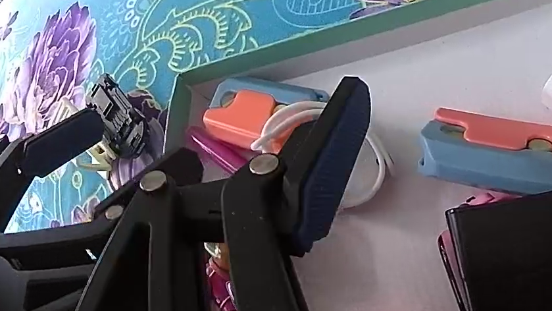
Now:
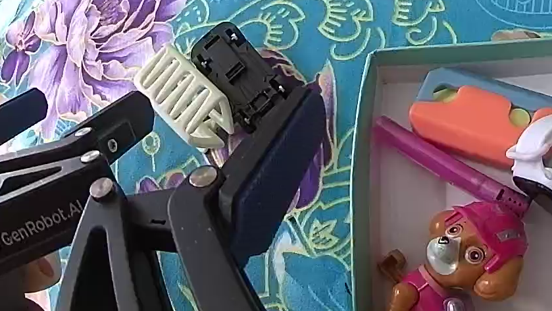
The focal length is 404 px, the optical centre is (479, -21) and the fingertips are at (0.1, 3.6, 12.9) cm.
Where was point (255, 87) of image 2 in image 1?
[121, 120]
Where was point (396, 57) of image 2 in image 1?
[196, 76]
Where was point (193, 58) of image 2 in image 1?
[87, 106]
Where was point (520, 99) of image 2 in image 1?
[283, 96]
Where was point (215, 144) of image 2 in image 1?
[108, 170]
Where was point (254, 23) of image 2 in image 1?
[130, 70]
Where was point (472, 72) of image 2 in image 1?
[255, 78]
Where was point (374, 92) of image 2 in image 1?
[189, 107]
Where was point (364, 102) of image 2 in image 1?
[174, 117]
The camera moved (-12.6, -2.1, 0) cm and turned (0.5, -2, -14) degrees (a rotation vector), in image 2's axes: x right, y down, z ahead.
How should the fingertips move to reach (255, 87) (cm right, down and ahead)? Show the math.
Match in image 1: (121, 120)
Lens distortion: too large to triangulate
Depth ≈ 17.8 cm
Right of the camera ≈ -11.4 cm
Down from the camera ≈ 5.5 cm
Offset = (right, down, depth) - fingertips = (-11.4, 5.5, 17.8) - (0.1, 3.6, 12.9) = (-11.5, 1.9, 4.9) cm
Between the fingers? no
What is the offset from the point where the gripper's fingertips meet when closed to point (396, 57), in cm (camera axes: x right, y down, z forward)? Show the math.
Match in image 1: (196, 76)
Lens distortion: too large to triangulate
Depth ≈ 19.2 cm
Right of the camera ≈ -4.1 cm
Down from the camera ≈ 3.8 cm
Offset = (right, down, depth) - fingertips = (-4.1, 3.8, 19.2) - (0.1, 3.6, 12.9) = (-4.2, 0.2, 6.3) cm
Between the fingers? no
